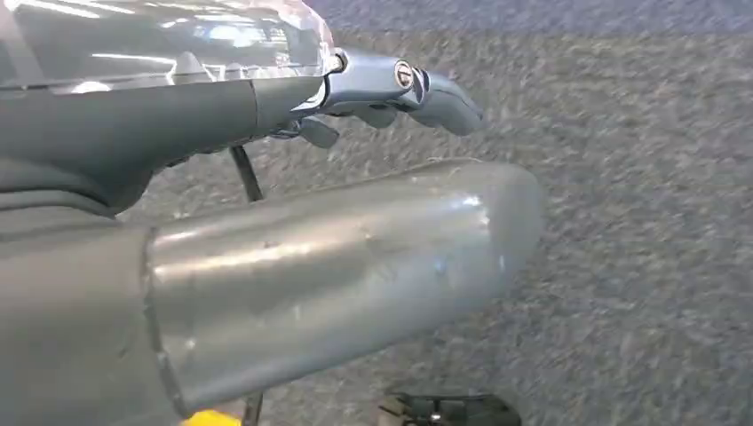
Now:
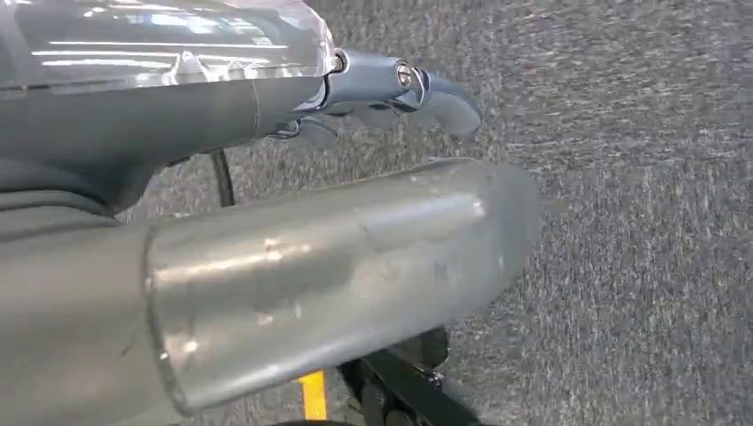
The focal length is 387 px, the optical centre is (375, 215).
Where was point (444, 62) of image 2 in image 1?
hidden
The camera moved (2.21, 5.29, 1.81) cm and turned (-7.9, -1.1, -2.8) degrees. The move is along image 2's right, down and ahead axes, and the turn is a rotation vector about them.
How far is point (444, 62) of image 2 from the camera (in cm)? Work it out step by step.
In image 1: hidden, so can't triangulate
Estimated depth ≈ 26.3 cm
